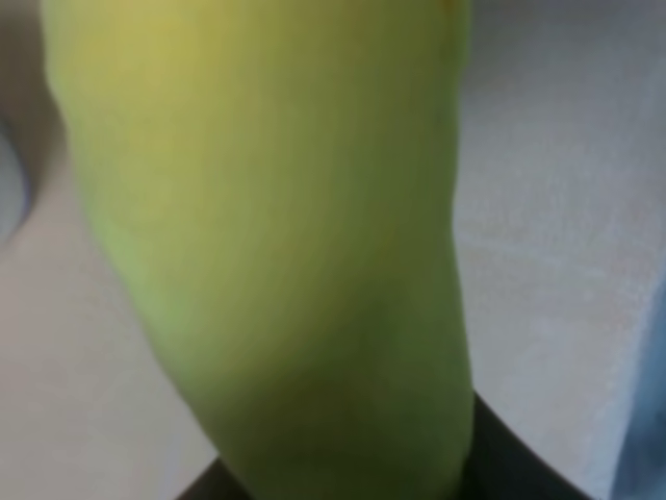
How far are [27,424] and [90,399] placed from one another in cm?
3.0

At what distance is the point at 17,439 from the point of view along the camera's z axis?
0.978ft

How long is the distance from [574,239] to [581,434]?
0.109 m

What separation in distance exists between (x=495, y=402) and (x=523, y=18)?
192 millimetres

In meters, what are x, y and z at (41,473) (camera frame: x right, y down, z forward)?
(-0.142, 0.104, 0.303)

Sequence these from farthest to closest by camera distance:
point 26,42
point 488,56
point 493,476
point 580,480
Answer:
1. point 580,480
2. point 488,56
3. point 26,42
4. point 493,476

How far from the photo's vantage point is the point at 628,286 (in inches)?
13.10

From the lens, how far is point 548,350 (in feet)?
1.092

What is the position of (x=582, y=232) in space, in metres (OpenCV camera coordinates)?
(0.124, -0.011, 0.323)

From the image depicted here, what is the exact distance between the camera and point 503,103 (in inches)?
11.93

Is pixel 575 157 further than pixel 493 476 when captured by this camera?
Yes

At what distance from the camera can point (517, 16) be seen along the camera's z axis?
29.6 cm

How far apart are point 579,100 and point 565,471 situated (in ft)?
0.650

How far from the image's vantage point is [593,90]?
309 mm

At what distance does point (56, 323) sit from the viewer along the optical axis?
0.952ft

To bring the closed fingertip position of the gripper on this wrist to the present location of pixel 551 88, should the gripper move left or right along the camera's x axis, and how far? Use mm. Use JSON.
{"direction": "right", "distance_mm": 98}

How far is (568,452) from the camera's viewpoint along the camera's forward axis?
34.7cm

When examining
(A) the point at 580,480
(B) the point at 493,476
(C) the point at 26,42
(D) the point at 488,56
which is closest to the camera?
(B) the point at 493,476

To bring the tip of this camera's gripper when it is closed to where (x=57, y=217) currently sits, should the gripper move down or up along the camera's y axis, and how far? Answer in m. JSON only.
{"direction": "up", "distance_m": 0.046}

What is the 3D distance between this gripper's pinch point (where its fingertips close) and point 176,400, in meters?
0.204

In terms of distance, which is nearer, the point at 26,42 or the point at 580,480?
the point at 26,42

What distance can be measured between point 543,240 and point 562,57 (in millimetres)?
88

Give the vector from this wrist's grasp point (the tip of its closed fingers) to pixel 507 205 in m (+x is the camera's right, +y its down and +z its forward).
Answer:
(0.080, -0.054, 0.190)

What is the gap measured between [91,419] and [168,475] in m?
0.047

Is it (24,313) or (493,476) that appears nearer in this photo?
(493,476)

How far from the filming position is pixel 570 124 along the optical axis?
1.018ft

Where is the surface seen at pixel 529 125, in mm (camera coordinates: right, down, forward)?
(92, -62, 307)
